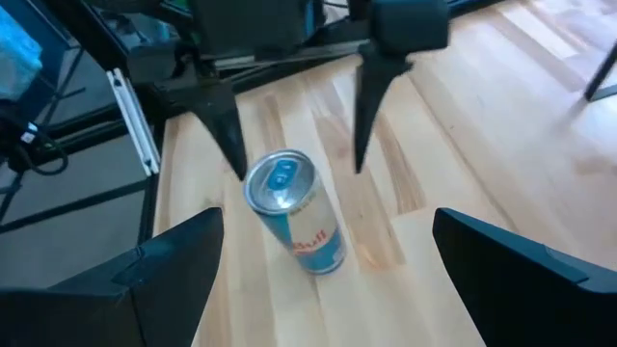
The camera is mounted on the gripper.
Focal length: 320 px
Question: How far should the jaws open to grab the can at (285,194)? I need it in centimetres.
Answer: I'd put it at 4.7 centimetres.

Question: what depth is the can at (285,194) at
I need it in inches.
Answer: Roughly 8.2 inches from the viewpoint.

